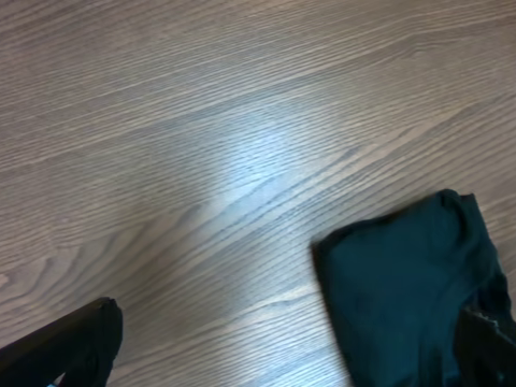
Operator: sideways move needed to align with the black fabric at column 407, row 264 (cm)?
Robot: Probably 12.6 cm right.
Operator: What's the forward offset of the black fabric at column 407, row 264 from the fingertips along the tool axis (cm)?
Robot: 23.2 cm from the fingertips.
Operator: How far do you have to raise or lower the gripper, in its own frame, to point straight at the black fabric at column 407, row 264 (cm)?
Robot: Go 16.1 cm down.
